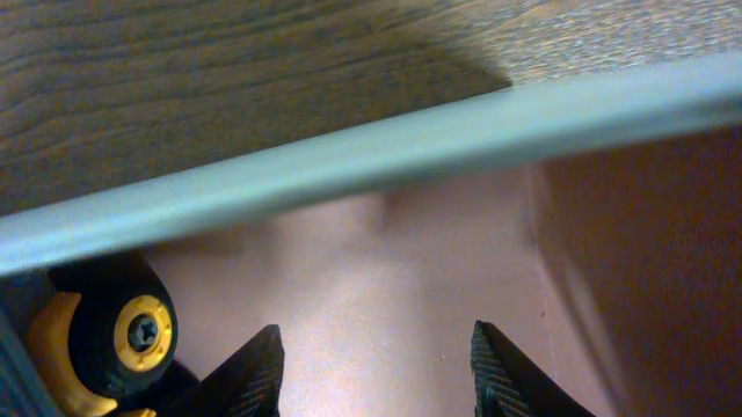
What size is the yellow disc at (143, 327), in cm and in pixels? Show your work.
True size ≈ 2.2 cm
Edge pixels: (143, 295), (143, 371)
Size in the image = 371 − 295 = 76 px
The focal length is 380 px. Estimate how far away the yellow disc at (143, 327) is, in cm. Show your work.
Depth = focal length × true size / size in the image = 380 × 2.2 / 76 = 11.0 cm
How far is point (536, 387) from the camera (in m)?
0.063
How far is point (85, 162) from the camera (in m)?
0.123
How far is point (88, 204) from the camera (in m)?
0.125
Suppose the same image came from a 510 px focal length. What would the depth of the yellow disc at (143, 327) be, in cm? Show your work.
Depth = focal length × true size / size in the image = 510 × 2.2 / 76 = 14.8 cm
